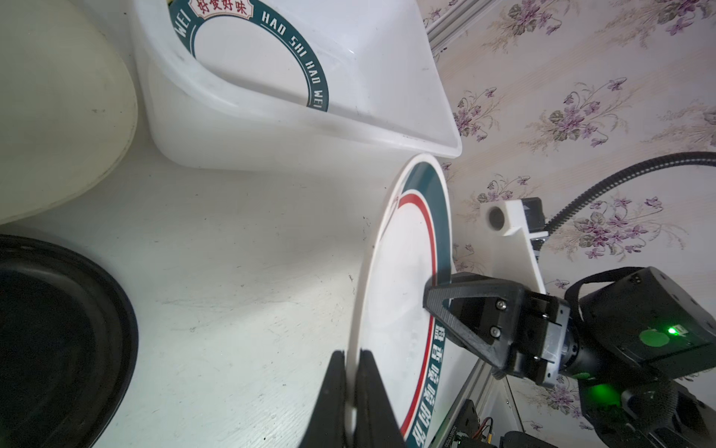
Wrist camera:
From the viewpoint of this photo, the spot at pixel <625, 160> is 47.7 cm away.
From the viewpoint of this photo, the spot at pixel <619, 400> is 21.9 cm away.
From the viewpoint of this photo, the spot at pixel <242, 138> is 20.1 cm away.
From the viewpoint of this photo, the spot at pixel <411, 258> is 18.2 cm away.
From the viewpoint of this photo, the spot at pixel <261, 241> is 28.2 cm away.
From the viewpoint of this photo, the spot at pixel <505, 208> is 23.1 cm away.
